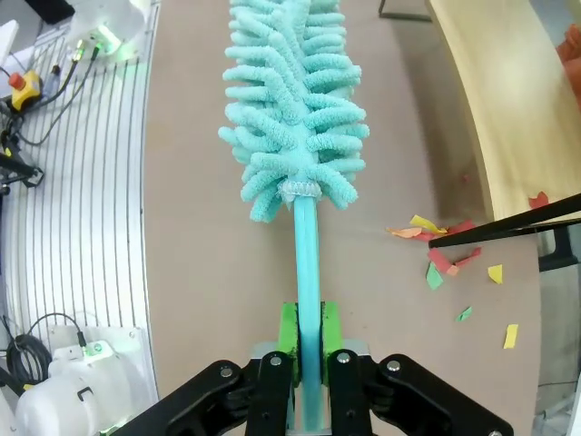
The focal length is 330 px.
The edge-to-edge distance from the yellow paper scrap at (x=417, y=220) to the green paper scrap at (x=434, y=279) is 1.6 inches.
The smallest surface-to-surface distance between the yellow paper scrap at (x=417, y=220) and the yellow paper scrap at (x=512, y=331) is 7.3 inches.
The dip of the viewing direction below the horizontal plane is 81 degrees.
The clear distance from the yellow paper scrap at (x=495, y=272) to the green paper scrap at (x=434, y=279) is 3.0 inches.
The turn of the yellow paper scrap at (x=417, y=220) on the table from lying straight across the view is 25 degrees.
